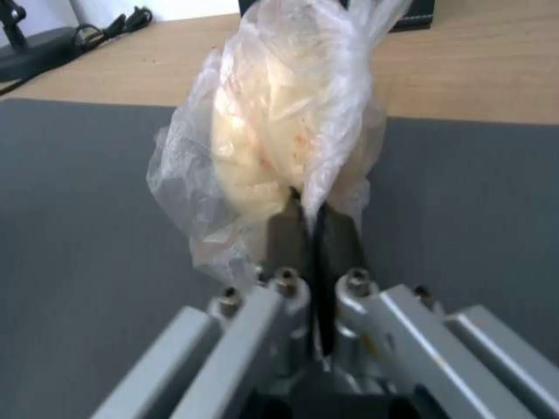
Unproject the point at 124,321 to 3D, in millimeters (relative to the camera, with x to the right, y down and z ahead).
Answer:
(-75, 40, 136)

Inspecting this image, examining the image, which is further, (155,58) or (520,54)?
(155,58)

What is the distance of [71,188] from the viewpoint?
214 millimetres

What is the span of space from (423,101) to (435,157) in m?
0.06

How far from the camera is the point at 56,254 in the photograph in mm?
171

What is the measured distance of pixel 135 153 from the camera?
0.23 meters

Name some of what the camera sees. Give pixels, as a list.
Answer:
- small clear bag (273, 128)

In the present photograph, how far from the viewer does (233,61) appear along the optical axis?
13.8 cm

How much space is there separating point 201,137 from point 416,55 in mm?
220

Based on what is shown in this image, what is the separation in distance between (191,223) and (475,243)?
0.454ft

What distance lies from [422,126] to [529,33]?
0.16 metres

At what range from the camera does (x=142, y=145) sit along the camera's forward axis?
0.24 meters

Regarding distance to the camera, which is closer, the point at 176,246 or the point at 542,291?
the point at 542,291

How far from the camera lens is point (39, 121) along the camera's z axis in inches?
12.35

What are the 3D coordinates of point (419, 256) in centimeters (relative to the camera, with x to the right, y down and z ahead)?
(6.5, 1.6, 13.2)

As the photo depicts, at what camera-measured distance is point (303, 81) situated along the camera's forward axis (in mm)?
128

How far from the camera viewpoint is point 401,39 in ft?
0.95
